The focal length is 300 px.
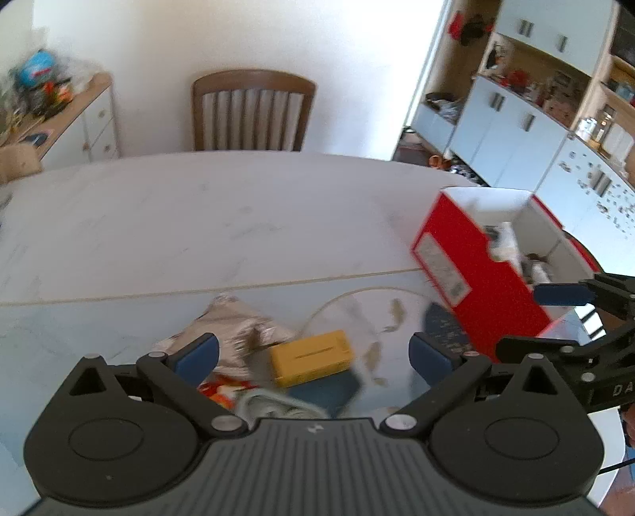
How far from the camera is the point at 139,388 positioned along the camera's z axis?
0.264ft

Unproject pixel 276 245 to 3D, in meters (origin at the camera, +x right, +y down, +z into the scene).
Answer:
(-0.049, -0.025, 0.372)

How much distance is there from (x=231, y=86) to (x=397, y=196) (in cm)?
76.0

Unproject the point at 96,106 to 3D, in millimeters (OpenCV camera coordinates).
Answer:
(-697, -504, 653)

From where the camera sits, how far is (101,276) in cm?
28.4

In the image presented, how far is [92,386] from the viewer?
7.0 centimetres

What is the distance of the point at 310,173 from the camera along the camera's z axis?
50.2cm

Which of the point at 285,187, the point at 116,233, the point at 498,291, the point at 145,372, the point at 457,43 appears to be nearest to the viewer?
the point at 145,372

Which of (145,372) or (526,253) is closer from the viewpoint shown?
(145,372)

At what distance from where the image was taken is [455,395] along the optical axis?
0.068 m

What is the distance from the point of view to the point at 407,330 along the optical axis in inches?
12.69

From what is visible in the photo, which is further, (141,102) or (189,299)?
(141,102)

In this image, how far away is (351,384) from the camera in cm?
26.8

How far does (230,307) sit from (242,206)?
17.6 cm

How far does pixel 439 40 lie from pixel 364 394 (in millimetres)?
3223

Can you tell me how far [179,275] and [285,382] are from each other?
6.76 inches

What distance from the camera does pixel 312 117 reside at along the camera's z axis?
116.2 cm

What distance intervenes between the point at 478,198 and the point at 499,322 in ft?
0.634

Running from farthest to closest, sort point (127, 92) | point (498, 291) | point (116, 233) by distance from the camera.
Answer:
point (127, 92) > point (116, 233) > point (498, 291)

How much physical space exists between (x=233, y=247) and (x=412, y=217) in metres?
0.294

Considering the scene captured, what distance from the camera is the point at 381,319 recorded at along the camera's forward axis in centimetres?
32.6

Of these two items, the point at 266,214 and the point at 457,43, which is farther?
the point at 457,43

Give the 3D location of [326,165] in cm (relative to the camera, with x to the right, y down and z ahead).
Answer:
(2.2, -18.4, 53.2)
